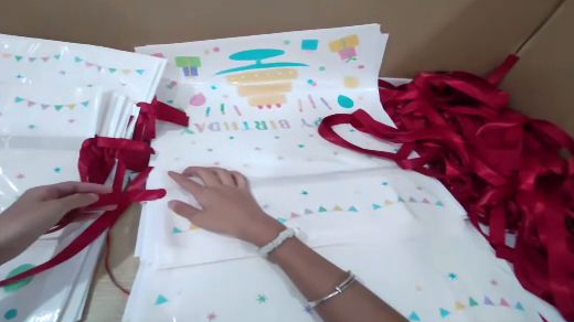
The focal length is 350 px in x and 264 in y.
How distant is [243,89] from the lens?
62.8cm

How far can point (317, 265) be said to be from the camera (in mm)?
368

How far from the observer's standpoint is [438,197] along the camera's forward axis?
0.508 metres

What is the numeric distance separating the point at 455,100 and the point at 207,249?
0.523 m

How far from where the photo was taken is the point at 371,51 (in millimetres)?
587

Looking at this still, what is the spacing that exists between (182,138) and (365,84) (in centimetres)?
36.0

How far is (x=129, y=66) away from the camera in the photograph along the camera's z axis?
0.504 meters

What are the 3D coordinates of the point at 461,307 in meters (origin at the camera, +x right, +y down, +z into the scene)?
(0.190, 0.211, 0.404)

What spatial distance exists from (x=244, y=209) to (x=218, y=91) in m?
0.337

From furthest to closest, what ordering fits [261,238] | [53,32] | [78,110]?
1. [53,32]
2. [78,110]
3. [261,238]

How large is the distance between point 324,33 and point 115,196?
1.486 feet

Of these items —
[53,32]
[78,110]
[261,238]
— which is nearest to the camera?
[261,238]

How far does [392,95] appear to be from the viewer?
64.7 centimetres

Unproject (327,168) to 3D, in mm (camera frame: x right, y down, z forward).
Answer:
(60, 14, 518)

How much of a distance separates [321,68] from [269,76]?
0.318 ft

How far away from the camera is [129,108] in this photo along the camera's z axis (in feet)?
1.582

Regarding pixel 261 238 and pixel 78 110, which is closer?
pixel 261 238

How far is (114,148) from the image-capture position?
0.463m

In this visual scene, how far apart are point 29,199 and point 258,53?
440 millimetres

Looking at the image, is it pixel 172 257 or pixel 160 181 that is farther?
pixel 160 181

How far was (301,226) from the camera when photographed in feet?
1.438

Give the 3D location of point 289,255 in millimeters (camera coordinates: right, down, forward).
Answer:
(2, 128, 367)
